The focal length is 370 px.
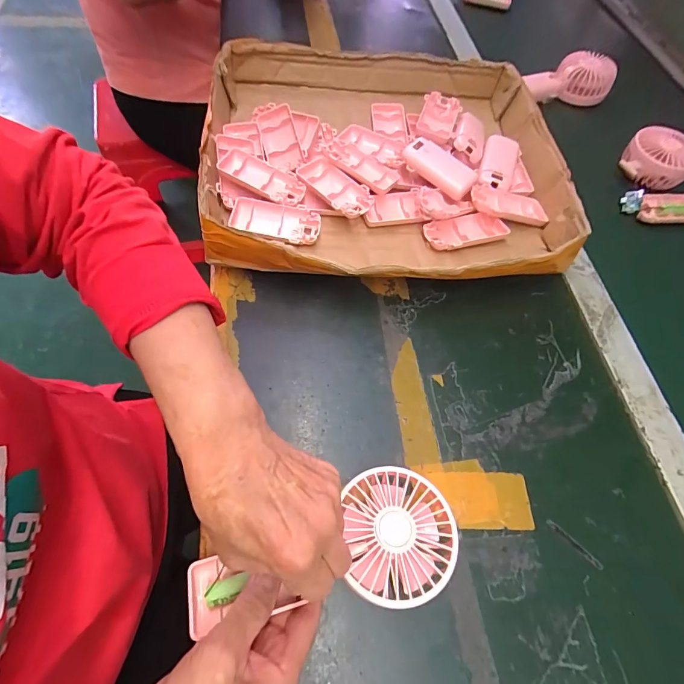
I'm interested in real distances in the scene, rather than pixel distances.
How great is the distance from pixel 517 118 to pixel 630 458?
44.3 cm

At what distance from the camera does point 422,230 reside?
436 millimetres

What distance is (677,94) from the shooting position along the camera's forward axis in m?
0.640

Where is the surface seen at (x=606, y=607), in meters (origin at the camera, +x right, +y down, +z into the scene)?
(0.204, 0.205, 0.289)

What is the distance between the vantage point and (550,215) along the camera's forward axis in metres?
0.432

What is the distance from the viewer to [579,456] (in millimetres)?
344

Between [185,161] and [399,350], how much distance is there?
69.7 cm

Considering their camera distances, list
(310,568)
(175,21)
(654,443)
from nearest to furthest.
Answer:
(310,568) → (654,443) → (175,21)

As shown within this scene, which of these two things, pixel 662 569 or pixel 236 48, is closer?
pixel 662 569

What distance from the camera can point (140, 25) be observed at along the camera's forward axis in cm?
58.5

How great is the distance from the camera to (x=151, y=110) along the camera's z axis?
723mm

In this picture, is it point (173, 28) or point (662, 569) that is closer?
point (662, 569)

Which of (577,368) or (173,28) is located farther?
(173,28)

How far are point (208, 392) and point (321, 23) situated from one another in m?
0.761

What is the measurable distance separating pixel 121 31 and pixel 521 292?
0.742m

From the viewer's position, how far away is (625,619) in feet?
0.942

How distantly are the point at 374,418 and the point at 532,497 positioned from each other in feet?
0.495

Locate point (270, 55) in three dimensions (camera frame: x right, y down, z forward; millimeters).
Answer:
(-94, -377, 492)

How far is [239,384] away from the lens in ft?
0.771

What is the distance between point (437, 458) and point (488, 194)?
318 millimetres

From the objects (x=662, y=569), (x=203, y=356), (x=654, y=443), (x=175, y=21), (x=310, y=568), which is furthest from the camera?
(x=175, y=21)

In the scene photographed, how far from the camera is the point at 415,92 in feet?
1.832

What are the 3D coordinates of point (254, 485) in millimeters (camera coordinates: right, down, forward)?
(-48, 79, 205)
